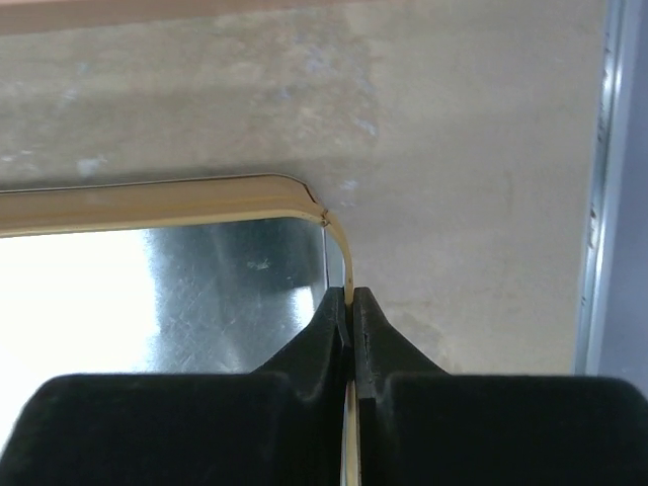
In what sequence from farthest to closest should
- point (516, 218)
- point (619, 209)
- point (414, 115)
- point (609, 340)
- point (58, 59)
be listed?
point (609, 340), point (619, 209), point (516, 218), point (414, 115), point (58, 59)

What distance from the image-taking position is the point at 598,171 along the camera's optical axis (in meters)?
0.225

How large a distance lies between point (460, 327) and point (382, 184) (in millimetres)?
86

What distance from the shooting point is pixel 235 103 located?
0.167 m

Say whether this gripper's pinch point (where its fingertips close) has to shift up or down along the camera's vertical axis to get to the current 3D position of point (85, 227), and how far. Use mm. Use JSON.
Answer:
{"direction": "up", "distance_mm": 22}

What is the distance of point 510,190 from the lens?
0.658 feet

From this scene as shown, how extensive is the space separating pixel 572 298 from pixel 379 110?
0.147 metres

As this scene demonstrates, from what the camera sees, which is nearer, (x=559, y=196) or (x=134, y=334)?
(x=134, y=334)

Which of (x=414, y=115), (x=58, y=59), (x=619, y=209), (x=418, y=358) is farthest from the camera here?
(x=619, y=209)

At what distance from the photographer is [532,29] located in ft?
0.592

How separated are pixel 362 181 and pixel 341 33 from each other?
0.188 feet

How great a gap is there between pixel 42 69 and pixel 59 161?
0.030m

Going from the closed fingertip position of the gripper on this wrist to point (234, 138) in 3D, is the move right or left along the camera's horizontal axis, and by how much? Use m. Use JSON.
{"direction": "left", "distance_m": 0.043}

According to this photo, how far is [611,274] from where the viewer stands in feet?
0.861

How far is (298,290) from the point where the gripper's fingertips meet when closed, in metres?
0.043

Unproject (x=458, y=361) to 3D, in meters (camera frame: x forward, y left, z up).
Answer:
(0.224, -0.070, -0.062)

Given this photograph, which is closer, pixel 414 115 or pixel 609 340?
pixel 414 115

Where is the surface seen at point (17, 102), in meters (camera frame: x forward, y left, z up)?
(0.154, 0.102, 0.047)

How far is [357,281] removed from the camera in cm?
19.9

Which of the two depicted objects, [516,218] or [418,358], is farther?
[516,218]

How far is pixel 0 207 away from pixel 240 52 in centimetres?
9.5

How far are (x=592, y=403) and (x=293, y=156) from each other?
157mm

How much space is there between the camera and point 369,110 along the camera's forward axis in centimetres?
17.7

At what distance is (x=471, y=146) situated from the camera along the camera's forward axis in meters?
0.190

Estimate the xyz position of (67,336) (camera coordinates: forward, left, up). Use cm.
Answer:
(18.3, 10.3, -3.8)

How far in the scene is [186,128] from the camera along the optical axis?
0.547 feet

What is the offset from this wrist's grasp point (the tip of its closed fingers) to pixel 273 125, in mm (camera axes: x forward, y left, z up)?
(23, 28, 63)
